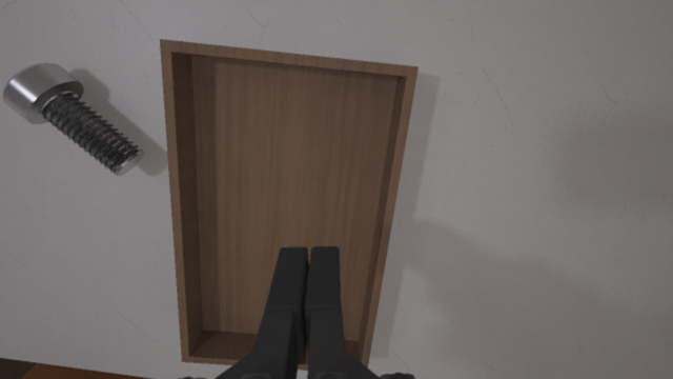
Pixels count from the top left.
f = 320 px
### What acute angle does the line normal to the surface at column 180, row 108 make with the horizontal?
0°

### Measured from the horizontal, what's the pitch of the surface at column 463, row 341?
0°

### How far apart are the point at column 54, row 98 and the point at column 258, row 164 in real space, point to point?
0.103 metres

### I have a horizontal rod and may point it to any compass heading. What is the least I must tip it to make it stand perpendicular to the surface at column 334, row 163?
90°

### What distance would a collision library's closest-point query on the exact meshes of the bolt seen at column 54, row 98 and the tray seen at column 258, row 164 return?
0.020 metres

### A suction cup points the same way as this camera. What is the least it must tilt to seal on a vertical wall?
71°

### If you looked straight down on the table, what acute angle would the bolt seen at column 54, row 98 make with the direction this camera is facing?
42°

